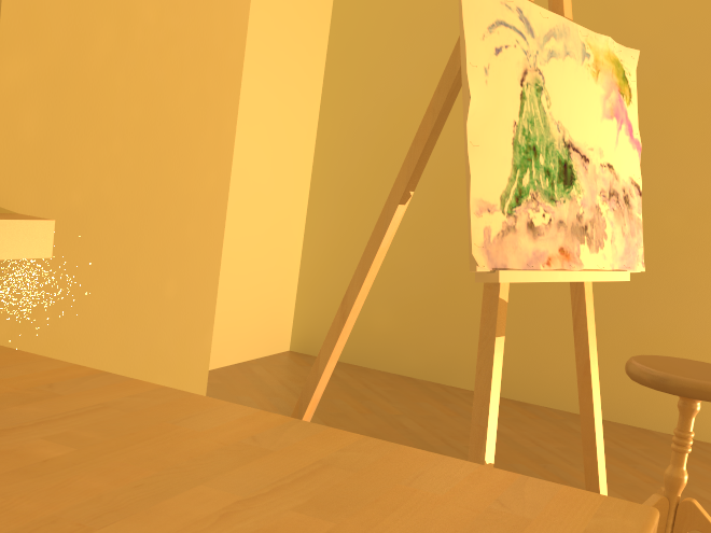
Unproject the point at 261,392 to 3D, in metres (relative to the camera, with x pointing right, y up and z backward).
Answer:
(-0.38, -0.51, -3.86)

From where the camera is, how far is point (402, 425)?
3.62 metres

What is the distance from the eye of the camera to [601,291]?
415 cm

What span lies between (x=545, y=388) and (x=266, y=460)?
12.2 feet

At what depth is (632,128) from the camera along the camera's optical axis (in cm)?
306

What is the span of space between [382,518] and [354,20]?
420cm

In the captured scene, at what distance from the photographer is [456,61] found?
2.86m

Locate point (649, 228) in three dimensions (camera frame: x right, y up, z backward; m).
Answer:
(1.26, 0.16, -4.05)

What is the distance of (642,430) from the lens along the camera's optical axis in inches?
160

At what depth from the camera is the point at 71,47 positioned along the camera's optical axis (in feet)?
3.53

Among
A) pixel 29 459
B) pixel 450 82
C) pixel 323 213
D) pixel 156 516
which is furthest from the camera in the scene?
pixel 323 213

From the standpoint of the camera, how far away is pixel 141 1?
1169mm

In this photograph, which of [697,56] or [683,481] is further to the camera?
[697,56]

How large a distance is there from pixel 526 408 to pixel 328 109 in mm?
1713

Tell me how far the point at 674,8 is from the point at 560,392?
1.71 m

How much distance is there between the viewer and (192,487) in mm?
612

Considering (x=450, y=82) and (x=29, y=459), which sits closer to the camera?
(x=29, y=459)

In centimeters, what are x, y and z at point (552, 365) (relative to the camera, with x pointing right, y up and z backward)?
(88, -45, -425)

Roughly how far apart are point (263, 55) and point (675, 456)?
2.51 metres

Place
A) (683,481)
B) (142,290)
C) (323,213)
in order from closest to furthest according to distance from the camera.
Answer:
(142,290)
(683,481)
(323,213)

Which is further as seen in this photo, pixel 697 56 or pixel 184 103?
pixel 697 56

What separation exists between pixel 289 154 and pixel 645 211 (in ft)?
5.34

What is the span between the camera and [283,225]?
4.53 metres
